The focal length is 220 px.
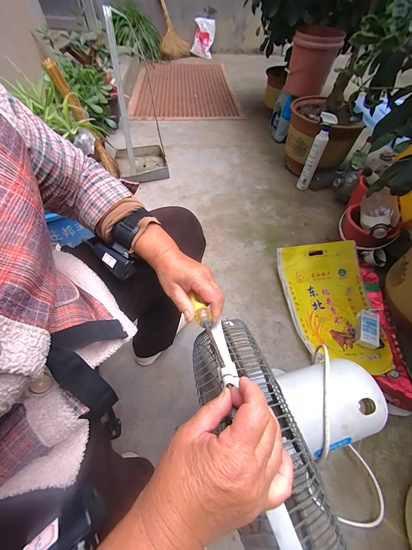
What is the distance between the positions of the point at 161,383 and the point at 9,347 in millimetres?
559

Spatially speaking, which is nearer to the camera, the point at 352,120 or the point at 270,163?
the point at 352,120

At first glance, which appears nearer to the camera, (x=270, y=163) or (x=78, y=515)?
(x=78, y=515)

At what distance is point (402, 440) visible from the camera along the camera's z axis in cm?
59.1

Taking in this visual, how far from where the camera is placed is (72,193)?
33.4cm

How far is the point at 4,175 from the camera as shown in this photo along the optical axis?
7.17 inches

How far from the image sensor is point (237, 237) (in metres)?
1.019

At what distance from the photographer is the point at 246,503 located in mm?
156

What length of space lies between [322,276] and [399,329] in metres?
0.301

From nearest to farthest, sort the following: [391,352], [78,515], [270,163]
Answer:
[78,515]
[391,352]
[270,163]

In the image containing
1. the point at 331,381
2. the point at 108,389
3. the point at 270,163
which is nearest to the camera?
the point at 108,389

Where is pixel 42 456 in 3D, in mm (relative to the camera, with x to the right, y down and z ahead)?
(-186, 206, 254)

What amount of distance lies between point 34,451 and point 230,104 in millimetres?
2492

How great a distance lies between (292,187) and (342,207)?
28.3 centimetres

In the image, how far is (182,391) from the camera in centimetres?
64.1

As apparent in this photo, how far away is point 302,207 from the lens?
1.164 meters

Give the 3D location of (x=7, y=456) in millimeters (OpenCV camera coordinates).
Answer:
(-197, 180, 222)

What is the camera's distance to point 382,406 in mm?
300

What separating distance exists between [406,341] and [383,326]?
8.6 centimetres

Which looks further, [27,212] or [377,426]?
[377,426]

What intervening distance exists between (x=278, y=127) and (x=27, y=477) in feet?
6.526

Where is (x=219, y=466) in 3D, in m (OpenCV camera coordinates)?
(0.010, 0.134, 0.157)

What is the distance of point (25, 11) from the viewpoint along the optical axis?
116.2cm
